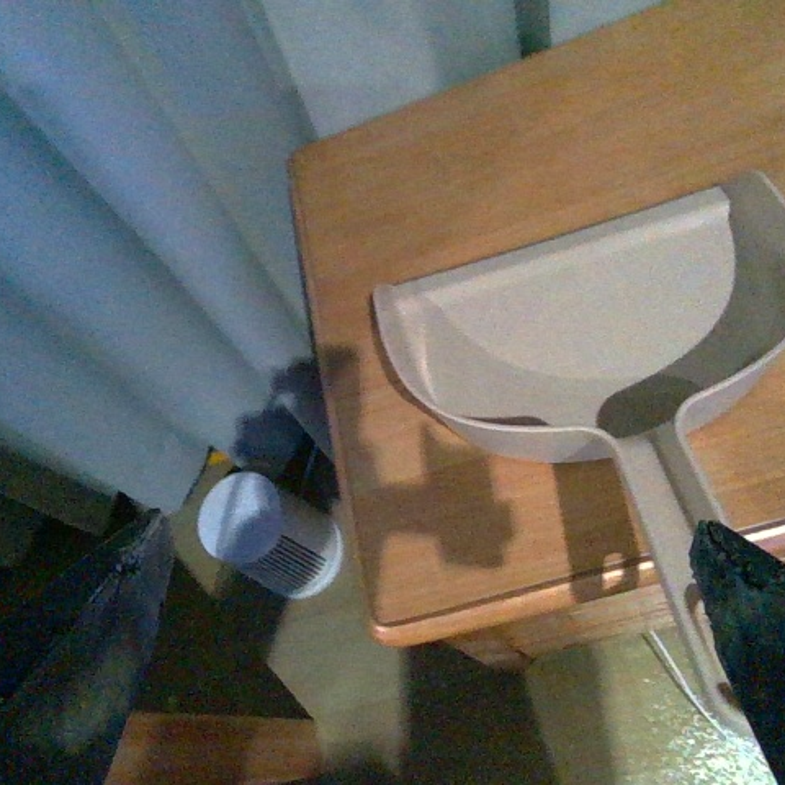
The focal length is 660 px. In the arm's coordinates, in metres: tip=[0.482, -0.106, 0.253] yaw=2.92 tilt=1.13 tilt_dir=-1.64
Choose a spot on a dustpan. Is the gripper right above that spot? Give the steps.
Dustpan: at (586, 327)
Going straight down, the gripper lands at: (542, 733)
Error right in the image: about 0.054 m
Error up in the image: about 0.216 m
Image right, in the arm's axes = (cos(yaw), sin(yaw)) = (cos(2.92), sin(2.92)) = (-0.976, 0.220)
Image up, in the arm's axes = (-sin(yaw), cos(yaw)) = (-0.220, -0.976)
Move = error right * image right + error up * image up = 0.054 * (-0.976, 0.220) + 0.216 * (-0.220, -0.976) = (-0.100, -0.199) m
Goal = tip + move = (0.482, -0.106) + (-0.100, -0.199) = (0.382, -0.305) m
Distance to move = sqrt((-0.100)^2 + (-0.199)^2) = 0.223 m
Lined up (within 0.02 m)? 0.223 >= 0.02, so no
